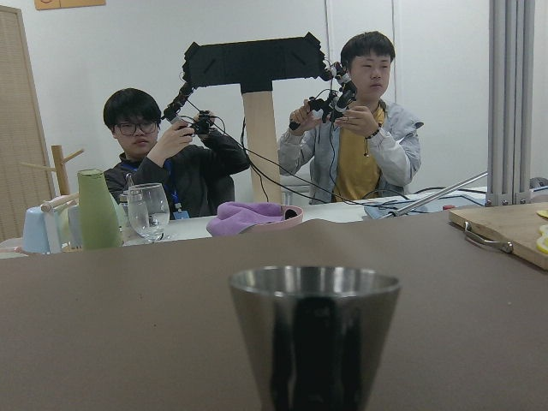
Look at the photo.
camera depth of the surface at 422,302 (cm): 38.7
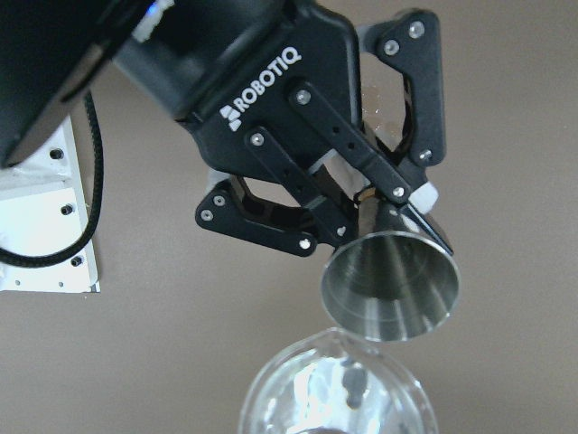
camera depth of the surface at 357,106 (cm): 16.7
